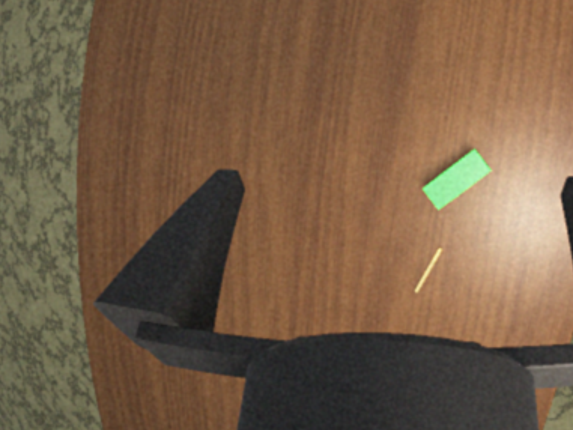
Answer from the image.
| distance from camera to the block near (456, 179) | 41.5 centimeters |
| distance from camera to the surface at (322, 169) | 48.8 centimeters |
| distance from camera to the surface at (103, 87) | 60.2 centimeters |
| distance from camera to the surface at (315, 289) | 52.0 centimeters |
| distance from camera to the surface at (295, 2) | 46.6 centimeters |
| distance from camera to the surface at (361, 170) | 47.0 centimeters |
